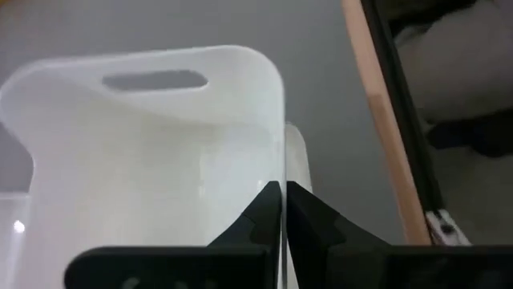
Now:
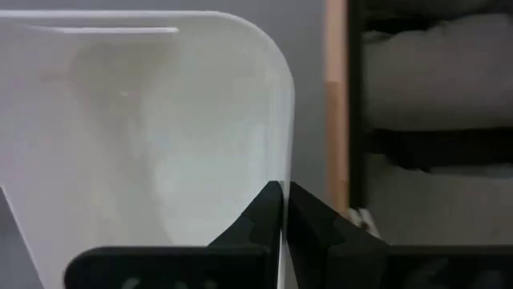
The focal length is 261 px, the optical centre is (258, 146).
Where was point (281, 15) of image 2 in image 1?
[310, 48]
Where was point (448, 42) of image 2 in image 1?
[500, 13]
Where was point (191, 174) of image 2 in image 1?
hidden
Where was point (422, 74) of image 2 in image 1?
[477, 54]
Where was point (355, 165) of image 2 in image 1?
[420, 167]
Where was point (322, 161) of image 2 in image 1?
[384, 170]
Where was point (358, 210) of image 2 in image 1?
[438, 212]
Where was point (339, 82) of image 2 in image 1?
[381, 93]
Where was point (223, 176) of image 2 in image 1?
hidden
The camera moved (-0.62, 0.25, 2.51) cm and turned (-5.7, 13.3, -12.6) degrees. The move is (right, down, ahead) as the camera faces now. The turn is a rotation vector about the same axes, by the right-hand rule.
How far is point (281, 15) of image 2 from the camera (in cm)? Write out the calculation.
Same point in image 1: (310, 48)
Lens distortion: small
With the camera's turn undone = (310, 48) rotated by (5.7, -13.3, 12.6) degrees = (273, 28)
Shift in y = 28 - 15 = 13 px
Pixels from centre = 28 - 146 = -118 px
Depth = (focal length * move down - pixels from centre * move ahead) / shift = (261 * 0.25 - (-118) * 2.51) / 13 = (65.25 - (-296.18)) / 13 = 361.43 / 13 = 27.8 cm
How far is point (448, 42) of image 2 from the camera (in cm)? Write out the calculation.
Same point in image 1: (500, 13)
Lens distortion: small
With the camera's turn undone = (500, 13) rotated by (5.7, -13.3, 12.6) degrees = (434, 49)
Shift in x = 434 - 448 = -14 px
Pixels from centre = 434 - 258 = 176 px
Depth = (focal length * move right - pixels from centre * move ahead) / shift = (261 * (-0.62) - 176 * 2.51) / (-14) = (-161.82 - 441.76) / (-14) = -603.58 / (-14) = 43.1 cm
